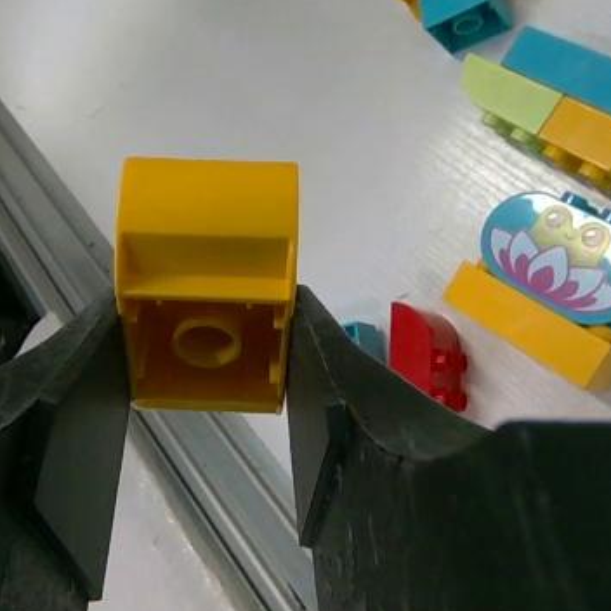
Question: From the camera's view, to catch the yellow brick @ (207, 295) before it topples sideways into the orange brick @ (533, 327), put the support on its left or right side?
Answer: right

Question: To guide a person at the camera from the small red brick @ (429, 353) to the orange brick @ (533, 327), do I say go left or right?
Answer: right

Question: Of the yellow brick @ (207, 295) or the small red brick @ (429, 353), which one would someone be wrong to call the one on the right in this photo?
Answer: the yellow brick

